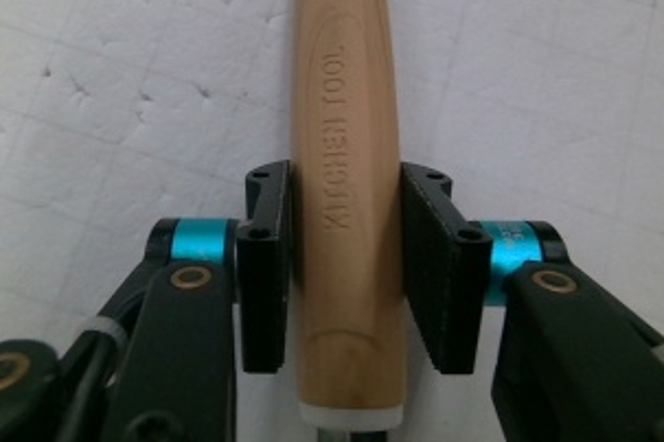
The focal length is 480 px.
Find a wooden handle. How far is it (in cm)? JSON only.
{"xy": [345, 110], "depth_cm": 8.6}
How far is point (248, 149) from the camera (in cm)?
11.4
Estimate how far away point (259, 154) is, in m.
0.114
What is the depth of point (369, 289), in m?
0.078
